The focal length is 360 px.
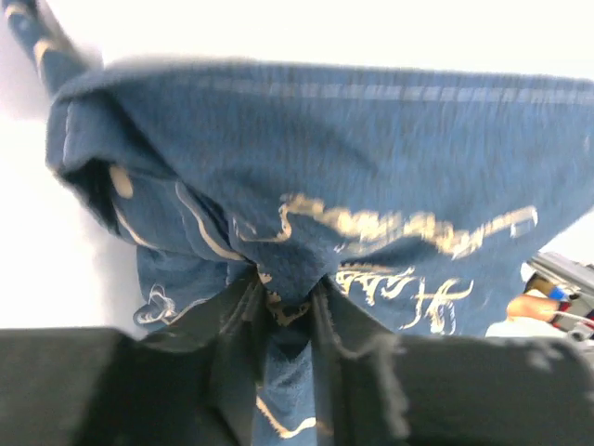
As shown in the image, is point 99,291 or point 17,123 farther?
point 99,291

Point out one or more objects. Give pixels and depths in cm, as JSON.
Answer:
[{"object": "pillowcase", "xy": [371, 150], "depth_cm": 9.8}]

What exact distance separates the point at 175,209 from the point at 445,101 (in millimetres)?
86

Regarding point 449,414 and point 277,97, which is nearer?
point 449,414

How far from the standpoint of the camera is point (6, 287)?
187 mm

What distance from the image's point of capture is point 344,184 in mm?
102

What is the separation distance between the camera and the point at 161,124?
0.316 ft

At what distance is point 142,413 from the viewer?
4.1 cm

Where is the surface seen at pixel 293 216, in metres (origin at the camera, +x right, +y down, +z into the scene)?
(-0.002, -0.003, 0.105)

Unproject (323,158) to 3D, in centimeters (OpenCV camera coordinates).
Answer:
(0.6, -1.8, 9.7)

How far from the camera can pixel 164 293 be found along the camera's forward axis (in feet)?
0.519

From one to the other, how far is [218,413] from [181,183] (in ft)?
0.219

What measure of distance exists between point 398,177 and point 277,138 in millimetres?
37

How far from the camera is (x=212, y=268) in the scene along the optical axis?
0.139 m

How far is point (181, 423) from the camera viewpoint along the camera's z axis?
0.175 ft

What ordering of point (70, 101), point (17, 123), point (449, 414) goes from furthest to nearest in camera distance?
point (17, 123), point (70, 101), point (449, 414)

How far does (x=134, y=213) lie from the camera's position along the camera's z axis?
0.123 m

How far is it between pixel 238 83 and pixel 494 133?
0.245 ft
